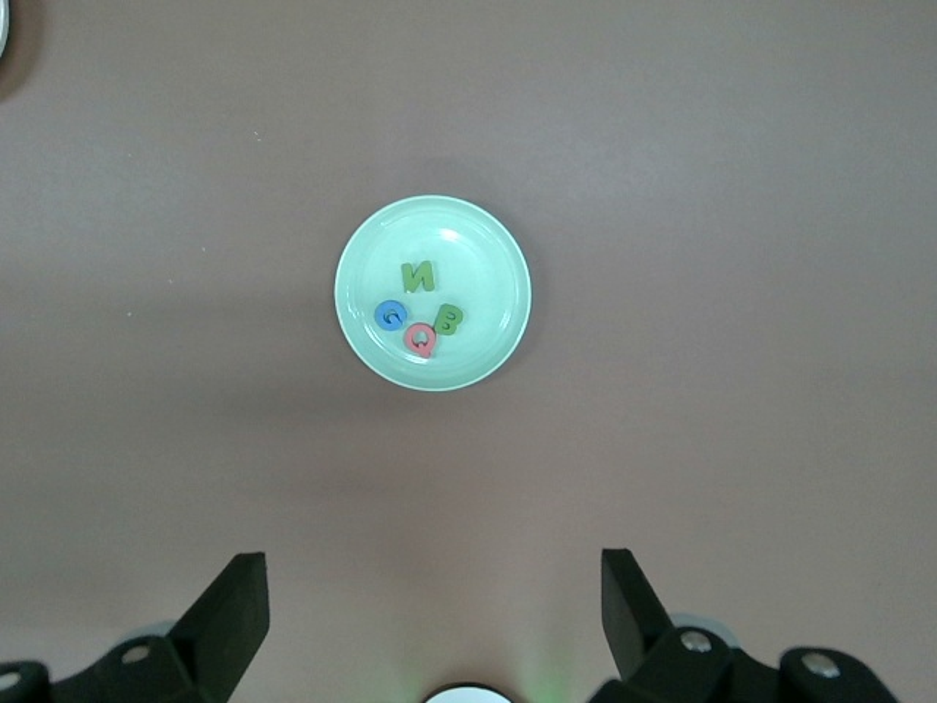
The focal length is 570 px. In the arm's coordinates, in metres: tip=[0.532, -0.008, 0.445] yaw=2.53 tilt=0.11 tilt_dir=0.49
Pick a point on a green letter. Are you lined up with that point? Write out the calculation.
Green letter: at (417, 277)
Going straight down, the gripper lands at: (478, 319)
Offset right in the image ≈ -0.062 m
Offset up in the image ≈ 0.045 m
Image right, in the arm's axes = (cos(yaw), sin(yaw)) = (cos(2.53), sin(2.53)) = (-0.819, 0.574)
Image up, in the arm's axes = (-sin(yaw), cos(yaw)) = (-0.574, -0.819)
Move = offset right * image right + offset up * image up = -0.062 * (-0.819, 0.574) + 0.045 * (-0.574, -0.819) = (0.025, -0.072) m
New position = tip + move = (0.532, -0.008) + (0.025, -0.072) = (0.557, -0.080) m
Distance to move = sqrt(0.025^2 + (-0.072)^2) = 0.076 m
Lined up (within 0.02 m)? 0.076 >= 0.02, so no
